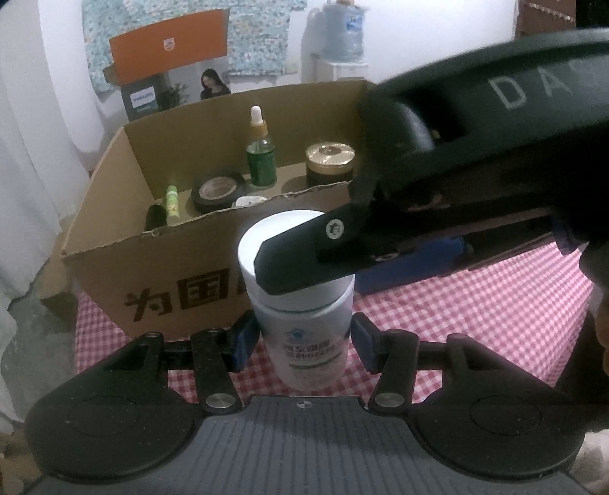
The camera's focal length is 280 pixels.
Range to the white bottle? Don't guess: give 'not visible' if it isn't shown. Answer: 10.1 centimeters
Locate a cardboard box with one point. Don't guess: give 'not visible' if it isn't shown. Answer: (152, 266)
Is the separation between the spot at pixel (408, 31) and the camera under 400 centimeters? Answer: yes
Is a red-checked cloth in the frame? Answer: yes
